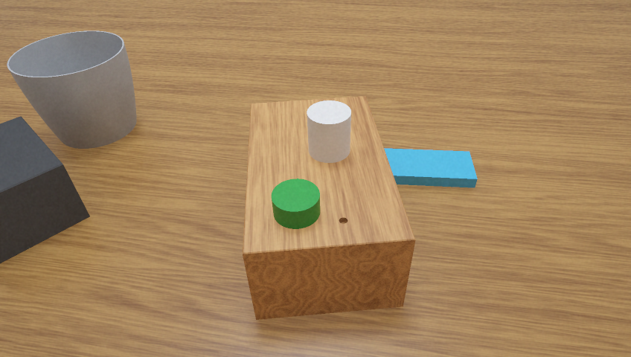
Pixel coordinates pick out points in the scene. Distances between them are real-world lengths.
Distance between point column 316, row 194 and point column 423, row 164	142 millimetres
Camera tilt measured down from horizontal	41 deg
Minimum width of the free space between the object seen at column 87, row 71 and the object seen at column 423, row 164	220 millimetres
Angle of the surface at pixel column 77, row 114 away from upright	9 deg
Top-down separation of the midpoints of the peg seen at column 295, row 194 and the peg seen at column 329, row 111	57 millimetres
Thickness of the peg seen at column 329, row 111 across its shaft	26 millimetres
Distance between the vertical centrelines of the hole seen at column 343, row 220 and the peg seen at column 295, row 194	25 millimetres
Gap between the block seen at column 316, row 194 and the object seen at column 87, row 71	123 millimetres
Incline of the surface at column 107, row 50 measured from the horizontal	86 deg
